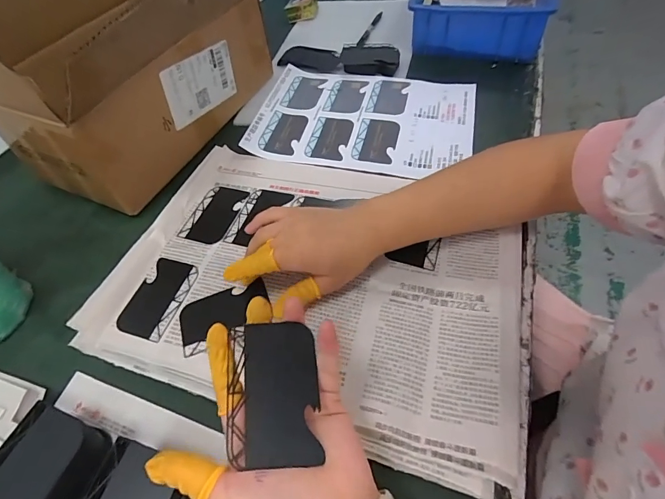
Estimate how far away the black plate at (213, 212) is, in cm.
46.7
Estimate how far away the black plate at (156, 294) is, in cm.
39.5
